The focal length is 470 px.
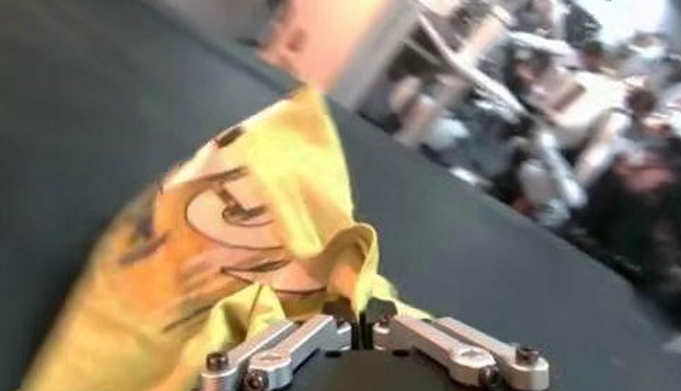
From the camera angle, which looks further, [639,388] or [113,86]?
[639,388]

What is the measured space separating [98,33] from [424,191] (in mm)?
414

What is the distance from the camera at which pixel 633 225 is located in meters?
3.019

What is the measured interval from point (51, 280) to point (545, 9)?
9.930ft

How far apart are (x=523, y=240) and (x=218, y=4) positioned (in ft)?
8.287

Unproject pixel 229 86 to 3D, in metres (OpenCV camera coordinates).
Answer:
(-0.118, -0.116, 0.496)

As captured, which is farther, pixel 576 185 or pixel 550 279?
pixel 576 185

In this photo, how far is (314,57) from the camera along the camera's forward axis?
4.664 feet

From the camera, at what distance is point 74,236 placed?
0.271 meters

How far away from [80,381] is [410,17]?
3.882 ft

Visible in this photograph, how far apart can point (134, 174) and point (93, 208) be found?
4.7cm

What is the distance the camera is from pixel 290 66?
5.177 feet

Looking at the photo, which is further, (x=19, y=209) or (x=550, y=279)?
(x=550, y=279)

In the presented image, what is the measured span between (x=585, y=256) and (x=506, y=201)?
1.527 metres

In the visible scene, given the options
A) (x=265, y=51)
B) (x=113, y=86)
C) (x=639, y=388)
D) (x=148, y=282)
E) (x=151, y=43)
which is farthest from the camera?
(x=265, y=51)

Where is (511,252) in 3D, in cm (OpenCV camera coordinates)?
(24.7, 8.2, 67.5)

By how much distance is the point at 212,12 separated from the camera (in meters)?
2.606

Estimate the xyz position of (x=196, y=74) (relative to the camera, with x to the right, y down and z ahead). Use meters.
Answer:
(-0.145, -0.122, 0.471)

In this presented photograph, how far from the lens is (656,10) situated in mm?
6160

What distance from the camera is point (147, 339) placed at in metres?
0.243

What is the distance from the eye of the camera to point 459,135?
3.110 meters

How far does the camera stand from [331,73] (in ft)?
4.252

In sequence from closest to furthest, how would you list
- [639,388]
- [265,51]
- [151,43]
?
[151,43] → [639,388] → [265,51]
